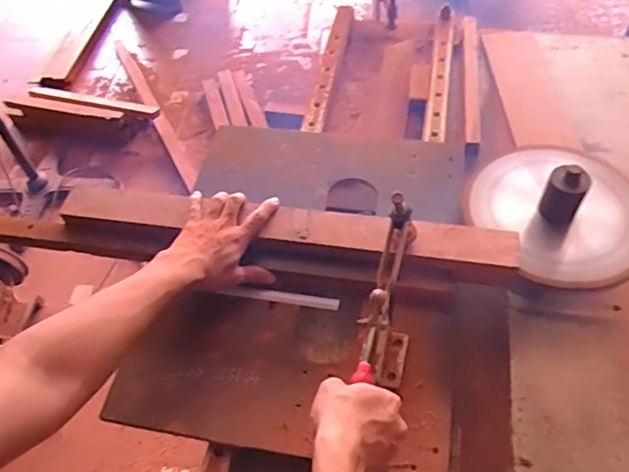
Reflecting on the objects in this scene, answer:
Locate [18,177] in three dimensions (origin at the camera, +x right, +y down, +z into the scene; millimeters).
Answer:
(-1043, -205, 1919)

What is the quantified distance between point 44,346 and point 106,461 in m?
1.121

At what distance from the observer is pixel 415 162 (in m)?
0.848

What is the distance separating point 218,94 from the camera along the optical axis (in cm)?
220.8

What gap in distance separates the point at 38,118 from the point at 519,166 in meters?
1.810

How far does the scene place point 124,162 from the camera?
81.00 inches

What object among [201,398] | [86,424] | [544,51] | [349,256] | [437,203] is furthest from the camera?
[86,424]

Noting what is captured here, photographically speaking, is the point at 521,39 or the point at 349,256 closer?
the point at 349,256

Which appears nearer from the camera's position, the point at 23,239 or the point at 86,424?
the point at 23,239

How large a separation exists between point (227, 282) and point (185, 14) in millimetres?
2176

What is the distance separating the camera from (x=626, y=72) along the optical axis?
1.016 metres

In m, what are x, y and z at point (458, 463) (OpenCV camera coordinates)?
(0.165, 0.260, 0.638)

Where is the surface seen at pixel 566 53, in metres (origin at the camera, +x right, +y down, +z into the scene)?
(0.482, -0.349, 1.073)

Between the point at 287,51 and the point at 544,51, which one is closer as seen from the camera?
the point at 544,51

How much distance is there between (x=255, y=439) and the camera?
2.002 ft

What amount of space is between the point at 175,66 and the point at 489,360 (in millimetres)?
1975

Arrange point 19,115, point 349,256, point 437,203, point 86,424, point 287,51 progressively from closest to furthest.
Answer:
point 349,256
point 437,203
point 86,424
point 19,115
point 287,51

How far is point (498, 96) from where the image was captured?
99.1 centimetres

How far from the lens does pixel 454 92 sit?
0.983 metres

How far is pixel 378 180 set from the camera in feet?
2.748

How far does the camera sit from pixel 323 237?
719 mm

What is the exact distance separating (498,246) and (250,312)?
0.324m

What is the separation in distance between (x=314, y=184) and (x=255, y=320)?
23.7 cm
